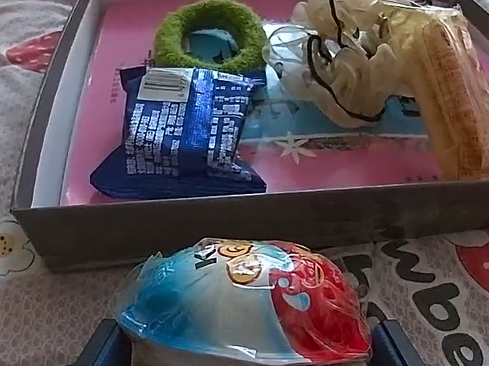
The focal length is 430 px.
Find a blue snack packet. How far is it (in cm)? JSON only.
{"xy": [185, 129], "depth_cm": 16.5}
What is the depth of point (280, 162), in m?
0.19
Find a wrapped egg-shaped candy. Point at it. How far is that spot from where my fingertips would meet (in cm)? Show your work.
Where the fingertips would meet: at (252, 326), depth ≈ 13.1 cm
Wrapped egg-shaped candy: at (243, 329), depth ≈ 9.9 cm
Forward = object depth − fingertip depth = 9.9 − 13.1 = -3.2 cm
Right of the fingertips ≈ -0.2 cm
Down from the fingertips ≈ -0.8 cm
Total distance = √(forward² + right² + down²) = √((-3.2)² + (-0.2)² + (-0.8)²) = 3.3 cm
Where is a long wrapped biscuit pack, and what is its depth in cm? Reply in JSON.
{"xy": [463, 95], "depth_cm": 16.0}
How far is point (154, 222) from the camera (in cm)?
14.0
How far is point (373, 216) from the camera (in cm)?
15.9
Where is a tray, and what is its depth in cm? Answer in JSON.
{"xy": [301, 218], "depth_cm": 15.2}
